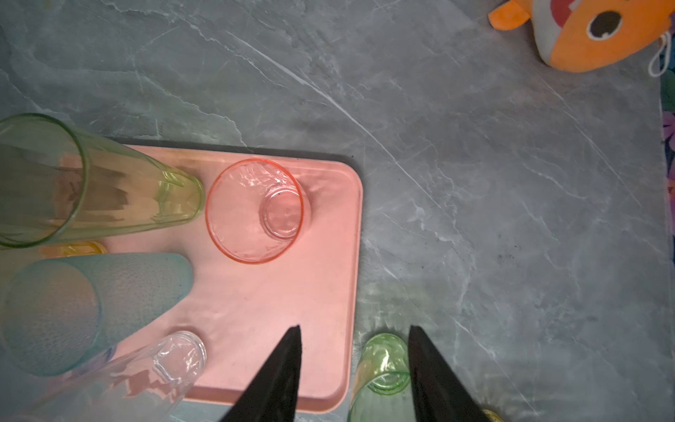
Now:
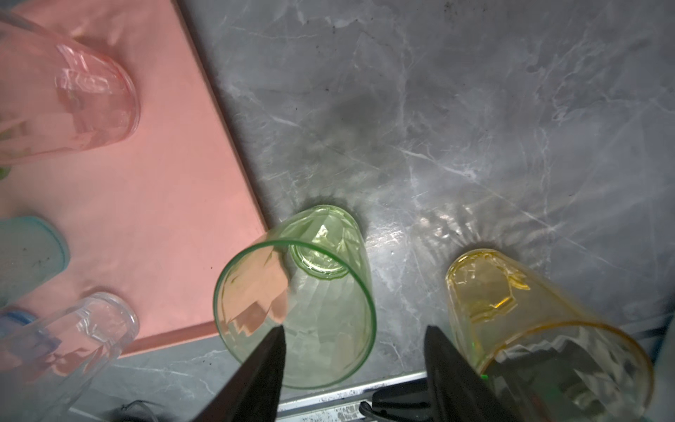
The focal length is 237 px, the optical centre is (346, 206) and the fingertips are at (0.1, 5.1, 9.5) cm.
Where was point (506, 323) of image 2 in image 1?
out of view
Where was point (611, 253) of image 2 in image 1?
out of view
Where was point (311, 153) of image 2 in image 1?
[399, 298]
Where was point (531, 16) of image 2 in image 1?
[540, 279]
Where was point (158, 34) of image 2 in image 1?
[341, 198]
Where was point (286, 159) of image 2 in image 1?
[381, 295]
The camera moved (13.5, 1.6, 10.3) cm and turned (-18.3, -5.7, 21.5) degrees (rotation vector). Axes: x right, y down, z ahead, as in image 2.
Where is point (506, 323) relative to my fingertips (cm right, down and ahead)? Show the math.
Same point in image 1: out of view, so can't triangulate
Estimated depth ≈ 11.9 cm
Right of the camera ≈ 8.0 cm
Down from the camera ≈ 5.5 cm
Offset = (right, down, depth) - fingertips = (8.0, 5.5, 11.9) - (0.1, 5.1, 9.5) = (7.9, 0.4, 2.4) cm
Would closing now pinch that exact spot? no
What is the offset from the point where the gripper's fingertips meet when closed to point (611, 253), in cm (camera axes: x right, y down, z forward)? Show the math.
Same point in image 1: out of view, so can't triangulate
Estimated depth ≈ 18.5 cm
Right of the camera ≈ 20.7 cm
Down from the camera ≈ 3.5 cm
Offset = (right, down, depth) - fingertips = (20.7, 3.5, 18.5) - (0.1, 5.1, 9.5) = (20.6, -1.6, 9.0) cm
Would closing now pinch that exact spot? no
